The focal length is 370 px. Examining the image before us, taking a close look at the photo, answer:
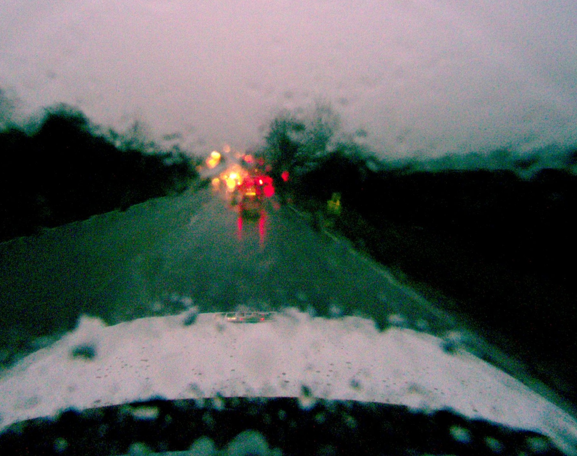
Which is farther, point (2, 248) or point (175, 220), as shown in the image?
point (175, 220)

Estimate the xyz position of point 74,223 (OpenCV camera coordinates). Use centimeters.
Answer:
(-699, -8, 1148)

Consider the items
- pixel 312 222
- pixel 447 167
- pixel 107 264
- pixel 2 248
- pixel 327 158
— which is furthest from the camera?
pixel 327 158

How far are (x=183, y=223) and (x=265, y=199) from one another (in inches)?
297

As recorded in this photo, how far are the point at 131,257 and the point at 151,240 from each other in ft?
6.01

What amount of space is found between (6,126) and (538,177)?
18959mm

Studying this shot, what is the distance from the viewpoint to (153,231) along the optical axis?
956 centimetres

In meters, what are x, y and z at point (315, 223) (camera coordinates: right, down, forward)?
(0.75, -0.15, 11.20)

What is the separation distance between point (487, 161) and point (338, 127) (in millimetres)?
22470

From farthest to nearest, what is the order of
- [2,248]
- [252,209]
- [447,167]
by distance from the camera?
[252,209]
[447,167]
[2,248]

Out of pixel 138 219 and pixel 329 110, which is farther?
pixel 329 110

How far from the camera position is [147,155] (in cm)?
4232

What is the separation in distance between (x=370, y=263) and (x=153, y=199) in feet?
61.3

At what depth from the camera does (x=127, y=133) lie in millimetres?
33792

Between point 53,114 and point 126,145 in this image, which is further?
point 126,145

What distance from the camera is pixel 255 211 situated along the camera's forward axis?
18.7 metres

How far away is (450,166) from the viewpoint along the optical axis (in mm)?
14344

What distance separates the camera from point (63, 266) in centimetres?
595

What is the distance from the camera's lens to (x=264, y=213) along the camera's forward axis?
18782 millimetres

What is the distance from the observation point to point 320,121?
110 feet

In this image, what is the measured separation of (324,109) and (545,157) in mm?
25784

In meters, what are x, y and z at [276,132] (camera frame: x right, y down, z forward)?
(-1.61, -12.18, 47.07)

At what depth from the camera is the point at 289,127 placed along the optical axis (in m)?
46.3
